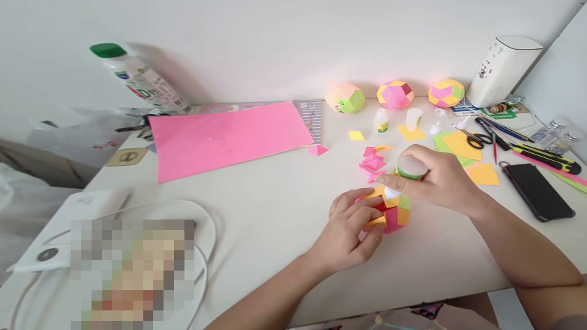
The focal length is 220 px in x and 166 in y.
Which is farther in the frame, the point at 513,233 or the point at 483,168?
the point at 483,168

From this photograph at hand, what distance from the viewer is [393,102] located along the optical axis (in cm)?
50.1

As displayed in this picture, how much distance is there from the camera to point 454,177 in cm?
18.7

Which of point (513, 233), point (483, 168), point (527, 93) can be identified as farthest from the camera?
point (527, 93)

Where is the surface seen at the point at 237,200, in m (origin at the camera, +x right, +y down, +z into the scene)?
(-0.090, 0.084, 0.493)

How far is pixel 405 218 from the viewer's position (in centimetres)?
30.2

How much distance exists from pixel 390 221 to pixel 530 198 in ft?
0.95

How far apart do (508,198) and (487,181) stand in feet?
0.18

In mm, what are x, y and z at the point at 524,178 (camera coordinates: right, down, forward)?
(436, 44, 313)

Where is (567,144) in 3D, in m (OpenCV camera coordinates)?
(0.582, -0.053, 0.306)

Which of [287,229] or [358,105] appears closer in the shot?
[287,229]

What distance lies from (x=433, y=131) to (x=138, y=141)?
0.66 m

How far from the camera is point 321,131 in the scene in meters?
0.55

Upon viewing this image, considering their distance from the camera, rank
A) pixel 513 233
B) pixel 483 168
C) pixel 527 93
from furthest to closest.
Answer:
pixel 527 93 → pixel 483 168 → pixel 513 233

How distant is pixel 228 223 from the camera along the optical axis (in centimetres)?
46.6

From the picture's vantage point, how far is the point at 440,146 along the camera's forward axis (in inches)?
16.71

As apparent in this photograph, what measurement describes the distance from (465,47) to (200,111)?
0.71 metres

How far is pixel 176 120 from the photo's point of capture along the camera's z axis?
0.65 metres

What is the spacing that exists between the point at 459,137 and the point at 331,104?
32.9cm

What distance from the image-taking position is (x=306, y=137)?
0.54 meters

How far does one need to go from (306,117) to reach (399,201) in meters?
0.39

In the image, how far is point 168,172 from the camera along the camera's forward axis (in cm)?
57.8

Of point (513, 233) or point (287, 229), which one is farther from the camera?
point (287, 229)
